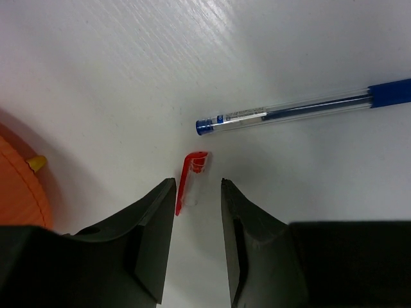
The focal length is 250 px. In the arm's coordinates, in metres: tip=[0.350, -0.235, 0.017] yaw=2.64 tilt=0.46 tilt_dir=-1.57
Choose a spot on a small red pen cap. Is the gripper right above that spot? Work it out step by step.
Small red pen cap: pixel (190, 179)
Where the gripper would land: (199, 178)
Offset right in the picture ≈ -0.005 m
Offset up in the picture ≈ -0.001 m
Picture right, in the arm's axes = (cos(yaw), sin(yaw)) = (cos(2.64), sin(2.64)) = (-0.877, 0.481)
Picture up, in the arm's axes = (-sin(yaw), cos(yaw)) = (-0.481, -0.877)
Move = offset right × picture right + offset up × picture up = -0.005 × (-0.877, 0.481) + (-0.001) × (-0.481, -0.877) = (0.005, -0.002) m
New position = tip + move = (0.350, -0.235) + (0.005, -0.002) = (0.355, -0.237) m
Distance to move = √(0.005² + (-0.002)²) = 0.005 m
Lined up (within 0.02 m)? 0.005 < 0.02, so yes
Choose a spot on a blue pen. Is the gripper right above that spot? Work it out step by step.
Blue pen: pixel (302, 108)
Where the gripper would land: (199, 178)
Offset right in the picture ≈ 0.054 m
Offset up in the picture ≈ 0.048 m
Picture right, in the arm's axes = (cos(yaw), sin(yaw)) = (cos(2.64), sin(2.64)) = (-0.877, 0.481)
Picture up, in the arm's axes = (-sin(yaw), cos(yaw)) = (-0.481, -0.877)
Move = offset right × picture right + offset up × picture up = 0.054 × (-0.877, 0.481) + 0.048 × (-0.481, -0.877) = (-0.070, -0.016) m
New position = tip + move = (0.350, -0.235) + (-0.070, -0.016) = (0.280, -0.251) m
Distance to move = √((-0.070)² + (-0.016)²) = 0.072 m
Lined up (within 0.02 m)? 0.072 ≥ 0.02, so no
